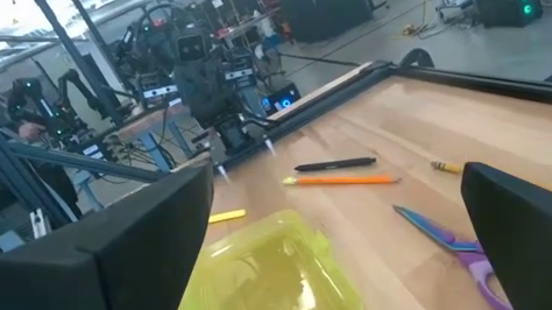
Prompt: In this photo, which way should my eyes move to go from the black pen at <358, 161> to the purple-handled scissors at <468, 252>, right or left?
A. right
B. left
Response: A

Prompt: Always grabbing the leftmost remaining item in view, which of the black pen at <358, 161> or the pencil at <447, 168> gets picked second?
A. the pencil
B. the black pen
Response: A

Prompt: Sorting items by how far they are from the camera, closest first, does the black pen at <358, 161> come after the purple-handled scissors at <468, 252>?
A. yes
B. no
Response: A

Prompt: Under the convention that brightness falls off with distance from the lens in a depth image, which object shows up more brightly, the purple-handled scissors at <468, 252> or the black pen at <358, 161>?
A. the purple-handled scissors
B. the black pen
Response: A

